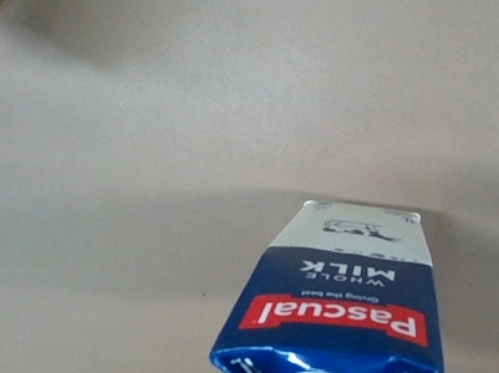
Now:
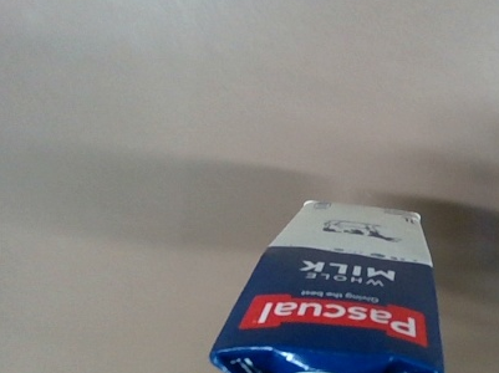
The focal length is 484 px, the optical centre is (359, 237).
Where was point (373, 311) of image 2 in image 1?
moved
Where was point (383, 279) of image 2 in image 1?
moved
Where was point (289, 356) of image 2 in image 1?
moved
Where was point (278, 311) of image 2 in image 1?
moved
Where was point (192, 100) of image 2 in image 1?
hidden
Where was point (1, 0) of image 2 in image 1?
[247, 211]
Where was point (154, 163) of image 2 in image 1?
hidden
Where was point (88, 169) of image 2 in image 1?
hidden
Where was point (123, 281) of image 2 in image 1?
out of view
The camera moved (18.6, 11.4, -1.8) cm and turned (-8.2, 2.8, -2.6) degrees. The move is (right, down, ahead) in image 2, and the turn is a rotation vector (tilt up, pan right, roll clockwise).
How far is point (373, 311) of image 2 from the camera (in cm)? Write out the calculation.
In image 1: it moved, so can't triangulate
Depth ≈ 15.8 cm
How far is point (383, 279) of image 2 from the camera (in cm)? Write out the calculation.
In image 1: it moved, so can't triangulate
Depth ≈ 18.5 cm
